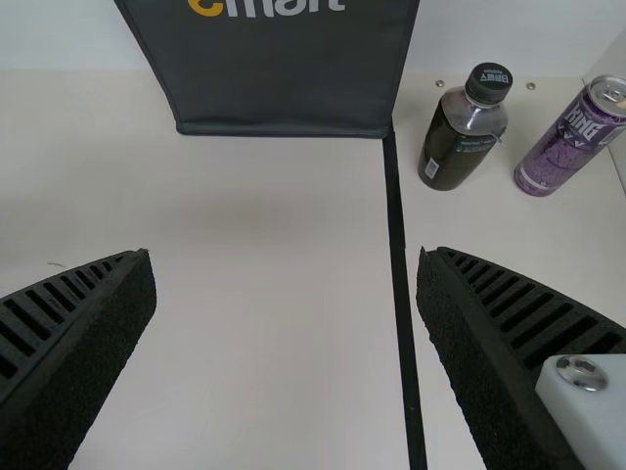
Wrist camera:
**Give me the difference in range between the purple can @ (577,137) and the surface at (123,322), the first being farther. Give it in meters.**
0.309

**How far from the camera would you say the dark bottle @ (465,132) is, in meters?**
0.397

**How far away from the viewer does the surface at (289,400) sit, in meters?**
0.400

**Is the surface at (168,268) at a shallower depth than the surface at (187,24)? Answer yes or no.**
no

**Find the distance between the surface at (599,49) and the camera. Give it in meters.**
0.556

